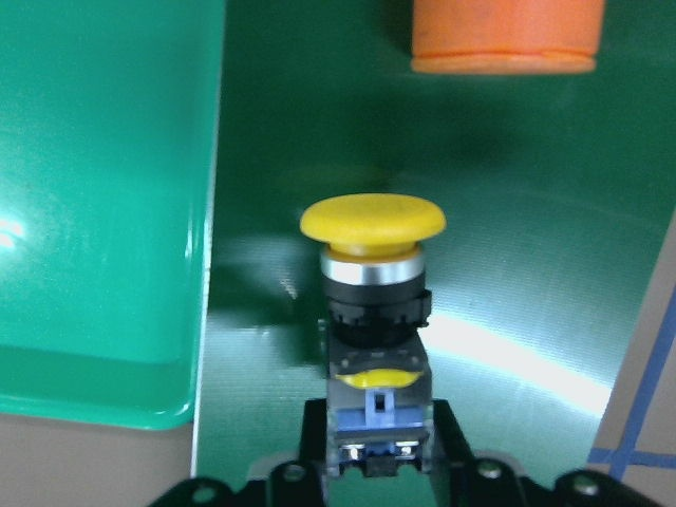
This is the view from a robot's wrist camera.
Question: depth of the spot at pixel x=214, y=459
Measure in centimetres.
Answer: 18.4 cm

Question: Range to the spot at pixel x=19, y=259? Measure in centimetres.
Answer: 22.6 cm

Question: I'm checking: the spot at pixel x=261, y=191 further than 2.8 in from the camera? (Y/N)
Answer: Y

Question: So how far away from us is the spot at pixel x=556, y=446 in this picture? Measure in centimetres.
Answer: 18.5 cm

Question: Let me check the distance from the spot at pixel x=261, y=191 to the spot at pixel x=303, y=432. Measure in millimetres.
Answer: 73 mm

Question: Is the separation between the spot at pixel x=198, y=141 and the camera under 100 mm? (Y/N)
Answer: N

